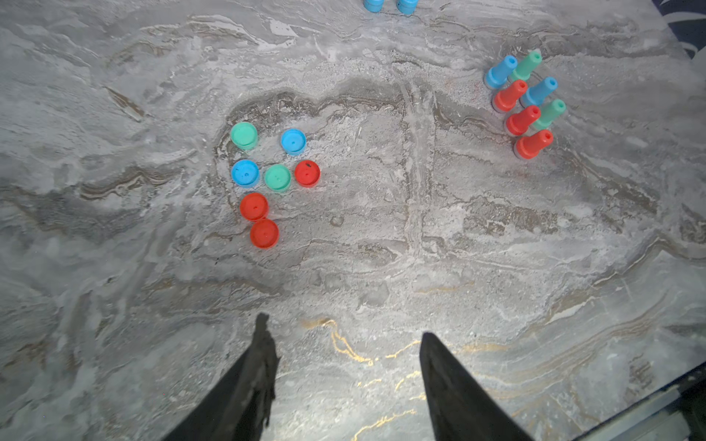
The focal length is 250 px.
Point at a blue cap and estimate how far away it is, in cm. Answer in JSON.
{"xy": [246, 172], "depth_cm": 24.9}
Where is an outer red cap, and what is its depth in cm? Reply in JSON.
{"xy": [263, 230], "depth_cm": 23.5}
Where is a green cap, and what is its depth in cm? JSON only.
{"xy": [520, 74], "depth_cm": 31.6}
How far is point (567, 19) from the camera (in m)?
0.380
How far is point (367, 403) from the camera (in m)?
0.217
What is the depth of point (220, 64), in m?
0.279
